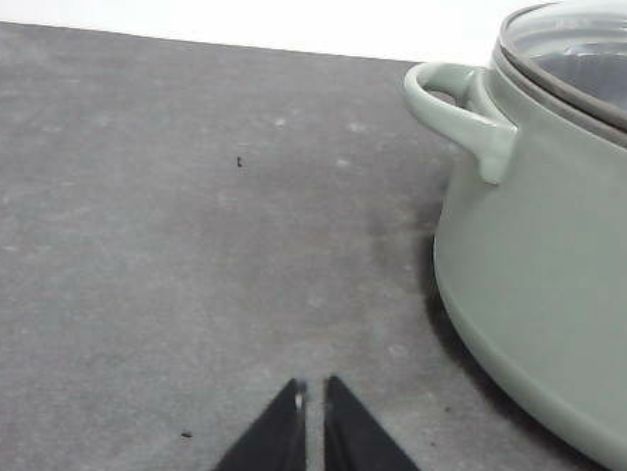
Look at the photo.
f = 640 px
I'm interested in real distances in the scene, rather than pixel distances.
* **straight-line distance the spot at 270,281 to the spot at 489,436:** 141 mm.
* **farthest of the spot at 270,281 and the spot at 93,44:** The spot at 93,44.
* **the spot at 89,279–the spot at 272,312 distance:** 98 mm.
